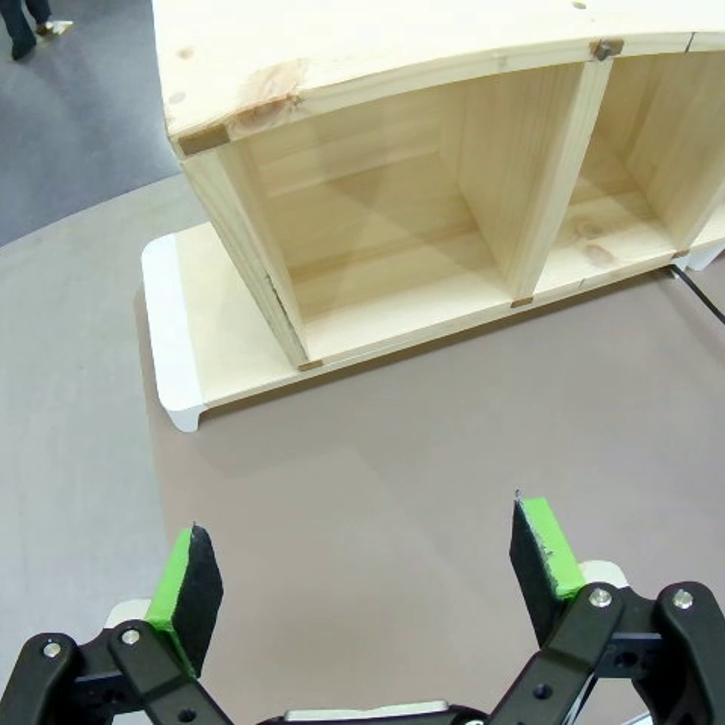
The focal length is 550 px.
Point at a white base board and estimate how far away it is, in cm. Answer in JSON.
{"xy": [169, 340], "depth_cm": 50.4}
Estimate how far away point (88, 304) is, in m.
0.652
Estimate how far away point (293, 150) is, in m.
0.468
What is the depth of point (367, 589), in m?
0.446
